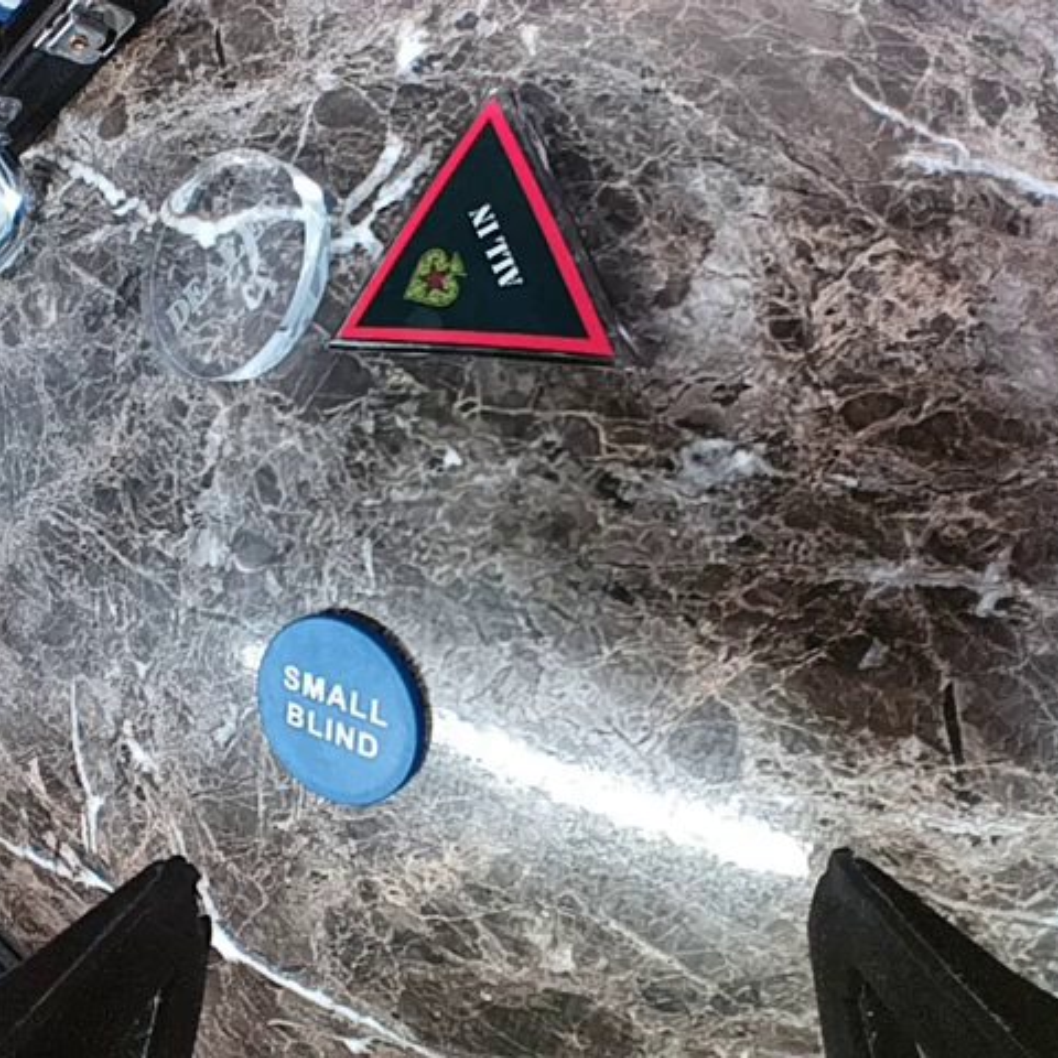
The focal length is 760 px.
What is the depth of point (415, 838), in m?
0.174
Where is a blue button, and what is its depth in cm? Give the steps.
Pixel: (338, 688)
Opposite edges: (304, 620), (381, 798)
Apparent size = √((381 − 304)² + (798 − 620)²) = 194 px
True size ≈ 4.7 cm
Depth = focal length × true size ÷ apparent size = 760 × 4.7 ÷ 194 = 18.4 cm
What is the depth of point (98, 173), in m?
0.202
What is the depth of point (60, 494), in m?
0.220
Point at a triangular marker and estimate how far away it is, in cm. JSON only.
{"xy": [486, 274], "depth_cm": 14.1}
